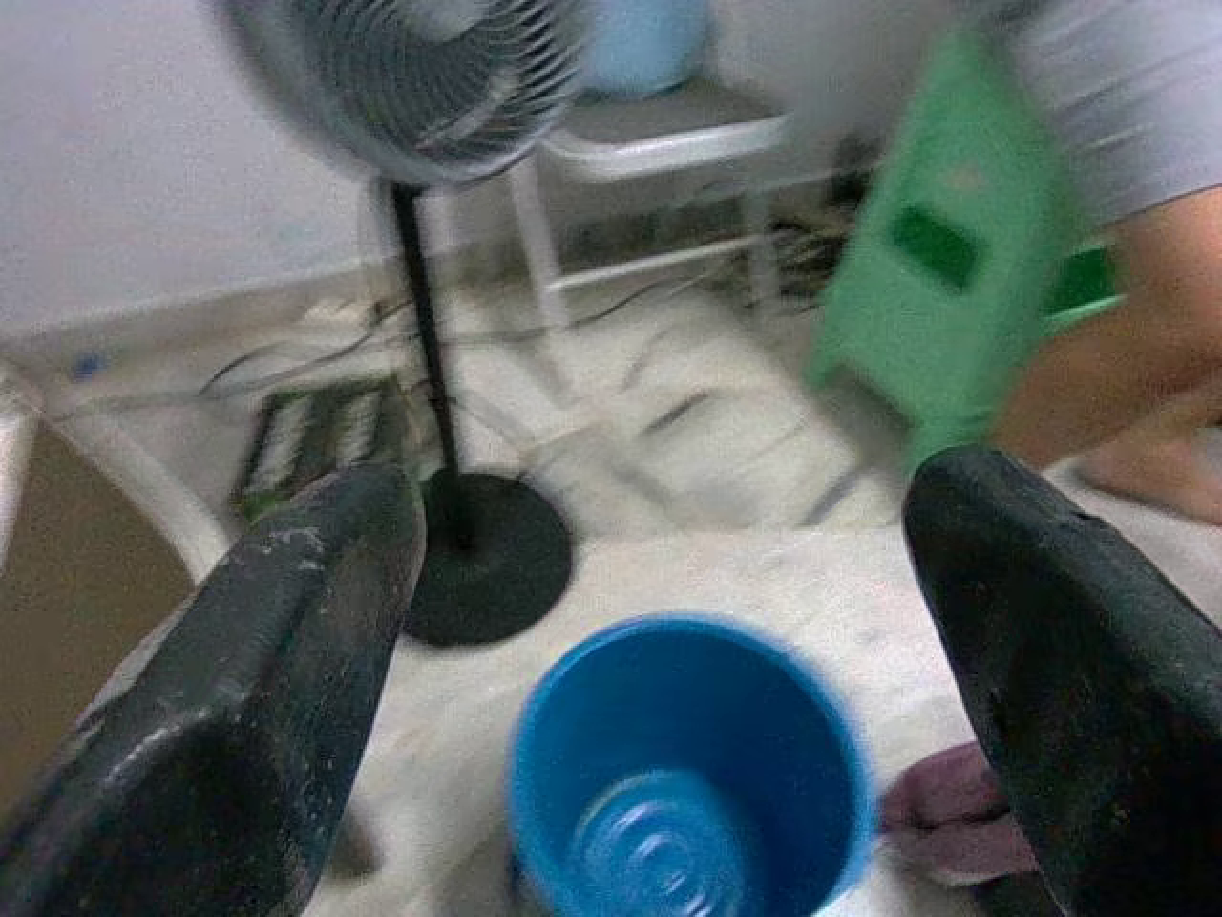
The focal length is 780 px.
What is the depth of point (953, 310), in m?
1.00
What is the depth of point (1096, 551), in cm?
7.1
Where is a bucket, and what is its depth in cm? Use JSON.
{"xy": [680, 793], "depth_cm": 79.3}
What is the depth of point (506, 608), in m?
0.92
